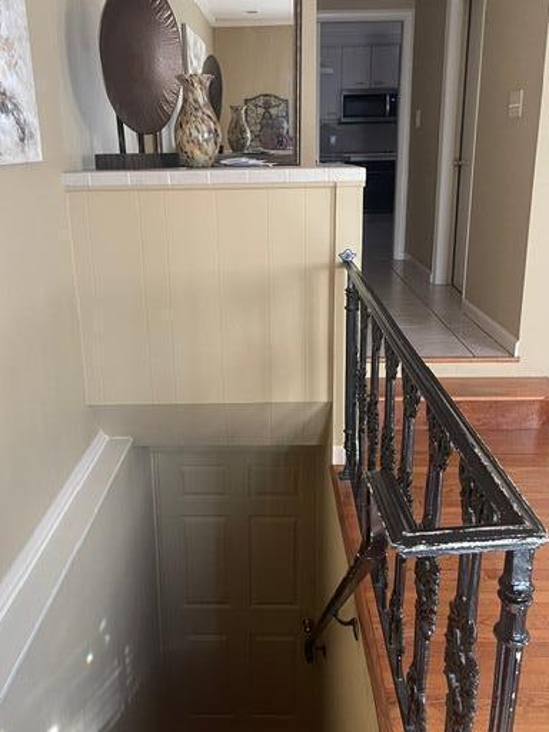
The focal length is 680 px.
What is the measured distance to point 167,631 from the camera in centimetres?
378

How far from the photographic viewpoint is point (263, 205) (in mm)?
2346

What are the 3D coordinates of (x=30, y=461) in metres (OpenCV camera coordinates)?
(-0.71, 0.28, 1.95)

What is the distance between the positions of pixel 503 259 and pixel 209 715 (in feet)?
10.1

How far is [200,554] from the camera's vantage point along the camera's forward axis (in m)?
3.62

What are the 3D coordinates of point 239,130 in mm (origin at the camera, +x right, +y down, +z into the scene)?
(-189, -1264, 3606)

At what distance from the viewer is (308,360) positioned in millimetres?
2529

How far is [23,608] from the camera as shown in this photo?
178cm

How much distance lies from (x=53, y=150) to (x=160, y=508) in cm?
199

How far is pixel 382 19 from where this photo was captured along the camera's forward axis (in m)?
5.30

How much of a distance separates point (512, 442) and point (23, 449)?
79.3 inches

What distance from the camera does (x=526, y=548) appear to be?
33.9 inches

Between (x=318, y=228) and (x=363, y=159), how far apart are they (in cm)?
665

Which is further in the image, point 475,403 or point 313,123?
point 313,123

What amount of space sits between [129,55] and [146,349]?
104cm

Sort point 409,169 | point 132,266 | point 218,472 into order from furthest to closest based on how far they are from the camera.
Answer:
point 409,169 → point 218,472 → point 132,266

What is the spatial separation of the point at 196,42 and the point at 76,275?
5.55 feet

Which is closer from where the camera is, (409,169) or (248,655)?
(248,655)

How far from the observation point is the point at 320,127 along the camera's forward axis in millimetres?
8286

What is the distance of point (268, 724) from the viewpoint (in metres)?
4.05

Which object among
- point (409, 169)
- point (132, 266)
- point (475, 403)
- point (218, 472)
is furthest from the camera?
point (409, 169)

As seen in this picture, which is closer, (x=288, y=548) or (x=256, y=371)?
(x=256, y=371)

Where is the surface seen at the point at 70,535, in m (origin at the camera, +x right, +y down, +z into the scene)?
(-0.65, 0.54, 2.13)
